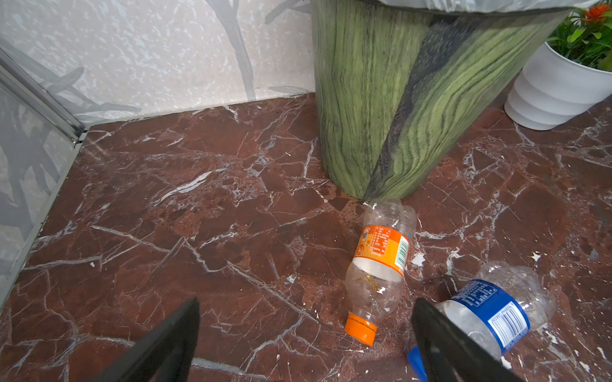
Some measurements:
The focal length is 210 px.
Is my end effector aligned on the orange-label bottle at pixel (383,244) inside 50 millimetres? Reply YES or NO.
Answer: NO.
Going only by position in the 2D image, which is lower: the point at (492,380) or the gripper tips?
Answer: The point at (492,380).
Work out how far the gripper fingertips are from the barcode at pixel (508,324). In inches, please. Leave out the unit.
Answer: 9.1
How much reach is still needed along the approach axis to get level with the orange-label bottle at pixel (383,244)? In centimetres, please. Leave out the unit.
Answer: 12.9
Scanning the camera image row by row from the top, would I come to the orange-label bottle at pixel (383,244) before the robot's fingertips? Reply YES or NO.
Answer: YES.
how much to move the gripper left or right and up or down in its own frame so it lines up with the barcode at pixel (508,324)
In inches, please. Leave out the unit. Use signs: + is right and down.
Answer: [7.7, 4.3]
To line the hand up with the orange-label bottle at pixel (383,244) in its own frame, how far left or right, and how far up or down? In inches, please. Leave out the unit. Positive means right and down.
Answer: [3.6, 2.9]
